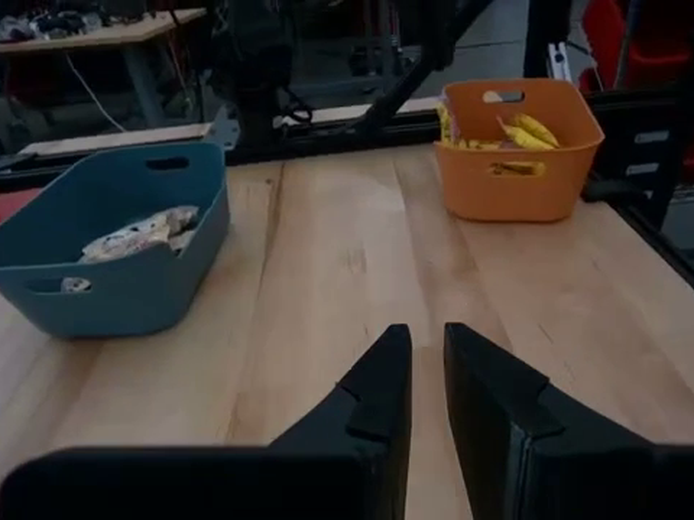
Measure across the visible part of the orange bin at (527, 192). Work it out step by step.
Real size ≈ 13.2 cm
Edges: (435, 150), (596, 150)
Size in pixels = 596 - 435 = 161 px
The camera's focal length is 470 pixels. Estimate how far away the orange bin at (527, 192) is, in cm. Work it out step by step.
Depth = focal length · real size / size in pixels = 470 · 13.2 / 161 = 38.5 cm
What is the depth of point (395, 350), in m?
0.088
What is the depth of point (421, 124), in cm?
61.4
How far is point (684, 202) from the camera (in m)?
1.653
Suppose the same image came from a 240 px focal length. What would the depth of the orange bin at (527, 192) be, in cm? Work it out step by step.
Depth = focal length · real size / size in pixels = 240 · 13.2 / 161 = 19.7 cm
